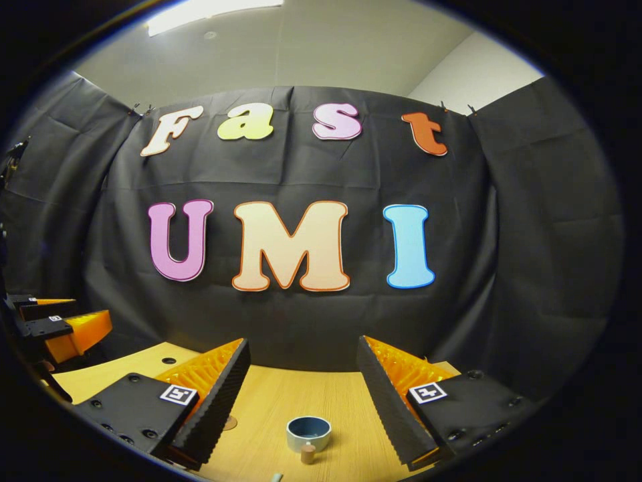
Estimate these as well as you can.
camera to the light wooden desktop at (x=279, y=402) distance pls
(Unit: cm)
Roughly 39.8 cm from the viewpoint.

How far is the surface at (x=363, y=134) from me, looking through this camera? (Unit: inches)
Maybe 27.6 in.

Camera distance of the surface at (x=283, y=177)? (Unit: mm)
Somewhere near 662 mm.

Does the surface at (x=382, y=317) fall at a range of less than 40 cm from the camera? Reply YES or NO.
NO

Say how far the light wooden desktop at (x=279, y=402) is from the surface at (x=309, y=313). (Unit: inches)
Just about 12.9 in.

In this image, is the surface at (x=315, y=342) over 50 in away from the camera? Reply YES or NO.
NO

